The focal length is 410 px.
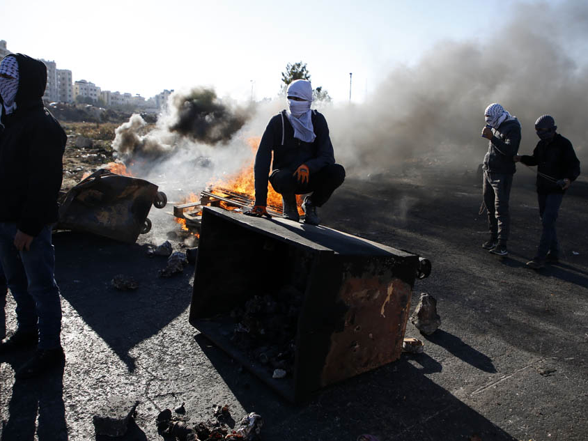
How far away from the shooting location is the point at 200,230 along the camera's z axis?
10.2 feet

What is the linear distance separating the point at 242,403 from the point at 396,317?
45.3 inches

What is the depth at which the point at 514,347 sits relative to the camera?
3.29 meters

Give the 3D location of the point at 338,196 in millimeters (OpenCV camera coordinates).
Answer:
(1105, -585, 10108)

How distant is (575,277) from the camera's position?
5022 millimetres

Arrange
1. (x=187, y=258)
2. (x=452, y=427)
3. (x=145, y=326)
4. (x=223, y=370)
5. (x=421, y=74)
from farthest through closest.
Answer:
(x=421, y=74) → (x=187, y=258) → (x=145, y=326) → (x=223, y=370) → (x=452, y=427)

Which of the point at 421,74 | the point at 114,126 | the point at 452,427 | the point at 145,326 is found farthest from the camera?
the point at 114,126

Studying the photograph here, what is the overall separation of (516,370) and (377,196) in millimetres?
7520

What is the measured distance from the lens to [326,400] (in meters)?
2.51

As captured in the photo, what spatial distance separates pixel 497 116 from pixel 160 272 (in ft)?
15.7

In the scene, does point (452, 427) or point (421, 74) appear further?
point (421, 74)

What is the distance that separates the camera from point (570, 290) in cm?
459

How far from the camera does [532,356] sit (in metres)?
3.15

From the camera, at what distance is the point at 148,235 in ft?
20.3

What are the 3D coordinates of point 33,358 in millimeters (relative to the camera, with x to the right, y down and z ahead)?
(-1732, 915, 2700)

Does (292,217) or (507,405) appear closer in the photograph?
(507,405)

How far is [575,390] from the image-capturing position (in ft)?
8.91

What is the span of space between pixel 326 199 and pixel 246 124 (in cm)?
1475

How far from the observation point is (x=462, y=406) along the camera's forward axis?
8.24ft

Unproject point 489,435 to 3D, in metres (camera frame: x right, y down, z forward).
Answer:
(1.08, 1.19, 2.27)

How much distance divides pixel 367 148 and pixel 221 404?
14.3 m

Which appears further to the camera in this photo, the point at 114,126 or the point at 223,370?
the point at 114,126

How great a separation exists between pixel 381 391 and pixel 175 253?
9.76ft
